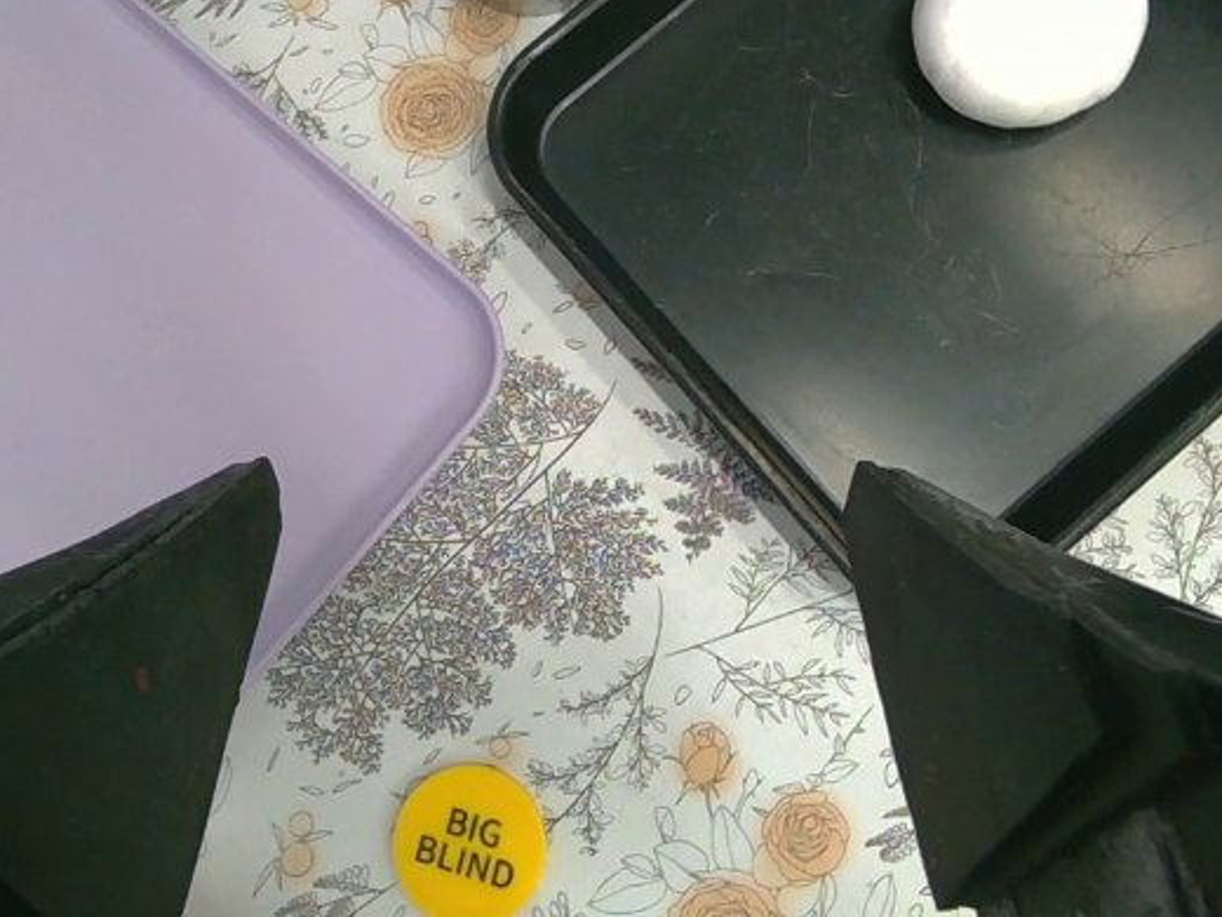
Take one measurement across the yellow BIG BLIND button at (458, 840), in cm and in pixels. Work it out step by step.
True size ≈ 5.0 cm
Endpoints: (393, 840), (546, 840)
Size in the image = 546 − 393 = 153 px
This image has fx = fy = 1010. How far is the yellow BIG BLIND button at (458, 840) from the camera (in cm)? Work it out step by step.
Distance = focal length × true size ÷ size in the image = 1010 × 5.0 ÷ 153 = 33.0 cm
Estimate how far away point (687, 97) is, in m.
0.369
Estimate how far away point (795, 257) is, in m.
0.355
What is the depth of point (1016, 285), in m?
0.346
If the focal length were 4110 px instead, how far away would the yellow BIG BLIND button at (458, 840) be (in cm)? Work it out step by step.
Distance = focal length × true size ÷ size in the image = 4110 × 5.0 ÷ 153 = 134.3 cm
